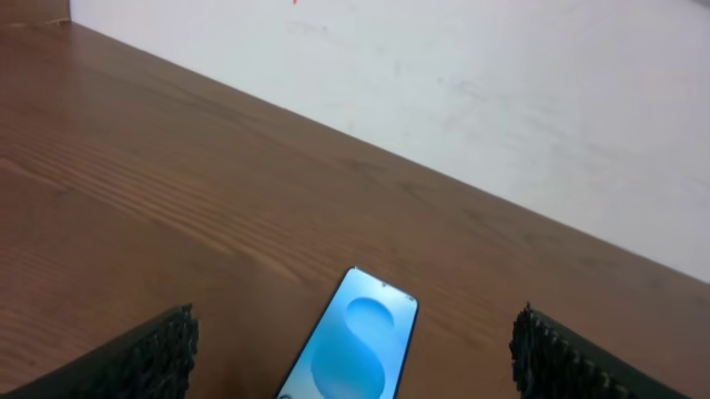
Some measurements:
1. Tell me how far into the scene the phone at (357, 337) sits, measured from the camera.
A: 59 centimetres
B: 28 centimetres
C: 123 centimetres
B
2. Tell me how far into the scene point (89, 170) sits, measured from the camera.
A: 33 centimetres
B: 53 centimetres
A
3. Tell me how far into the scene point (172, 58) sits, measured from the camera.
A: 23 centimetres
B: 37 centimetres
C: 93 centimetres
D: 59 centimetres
D
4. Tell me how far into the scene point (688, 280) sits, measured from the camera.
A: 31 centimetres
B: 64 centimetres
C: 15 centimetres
B
